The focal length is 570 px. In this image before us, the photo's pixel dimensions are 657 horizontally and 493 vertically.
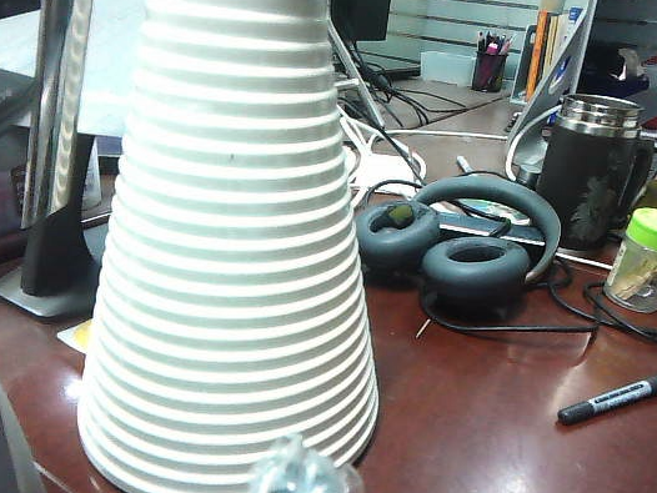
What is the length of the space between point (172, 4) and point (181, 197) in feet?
0.241

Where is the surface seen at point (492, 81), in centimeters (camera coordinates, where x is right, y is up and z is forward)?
(46.3, 46.5, 158.9)

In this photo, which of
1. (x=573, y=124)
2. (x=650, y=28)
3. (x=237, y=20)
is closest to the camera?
(x=237, y=20)

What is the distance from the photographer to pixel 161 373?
25.1 centimetres

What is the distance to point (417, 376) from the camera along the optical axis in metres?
0.376

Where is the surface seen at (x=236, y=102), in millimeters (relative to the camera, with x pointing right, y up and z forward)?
(-36, 56, 226)

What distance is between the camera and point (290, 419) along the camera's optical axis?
0.865 ft

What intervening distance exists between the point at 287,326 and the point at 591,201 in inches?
16.46

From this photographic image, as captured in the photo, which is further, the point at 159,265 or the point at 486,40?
the point at 486,40

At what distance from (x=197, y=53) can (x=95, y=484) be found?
0.694 ft

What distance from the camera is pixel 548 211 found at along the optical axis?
1.811 ft

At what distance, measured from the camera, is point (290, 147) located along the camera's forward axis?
24.2cm

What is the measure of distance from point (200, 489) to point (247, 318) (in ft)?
0.273

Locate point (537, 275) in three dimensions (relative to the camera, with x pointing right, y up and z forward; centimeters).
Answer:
(18.7, -2.6, 49.9)

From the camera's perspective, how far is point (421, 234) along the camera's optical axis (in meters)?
0.467

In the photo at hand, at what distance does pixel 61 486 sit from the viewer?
0.282 metres

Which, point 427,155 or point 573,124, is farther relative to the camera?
point 427,155

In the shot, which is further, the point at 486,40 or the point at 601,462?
the point at 486,40

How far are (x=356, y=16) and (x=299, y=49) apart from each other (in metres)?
0.992

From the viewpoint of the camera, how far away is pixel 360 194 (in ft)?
2.150

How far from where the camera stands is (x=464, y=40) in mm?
1711

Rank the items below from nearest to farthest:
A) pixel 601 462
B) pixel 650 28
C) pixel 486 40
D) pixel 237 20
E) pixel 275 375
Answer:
1. pixel 237 20
2. pixel 275 375
3. pixel 601 462
4. pixel 650 28
5. pixel 486 40

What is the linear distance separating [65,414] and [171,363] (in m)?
0.124
